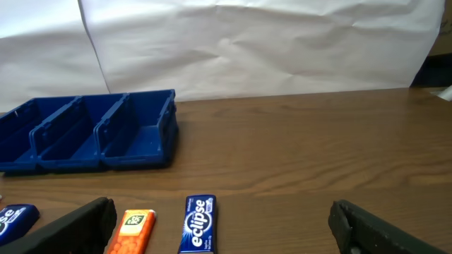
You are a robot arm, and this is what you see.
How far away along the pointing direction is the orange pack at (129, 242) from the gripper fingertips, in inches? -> 3.5 inches.
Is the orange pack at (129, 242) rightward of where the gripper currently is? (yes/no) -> No.
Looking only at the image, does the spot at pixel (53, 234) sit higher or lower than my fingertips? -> Lower.
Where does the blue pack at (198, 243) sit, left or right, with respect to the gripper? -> Left.
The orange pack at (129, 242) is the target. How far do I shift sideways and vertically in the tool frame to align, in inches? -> 4.2 inches to the left, then 6.1 inches down.
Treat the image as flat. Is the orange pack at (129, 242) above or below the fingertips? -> Below.
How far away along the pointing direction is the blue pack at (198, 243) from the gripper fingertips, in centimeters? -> 8.1 centimeters.
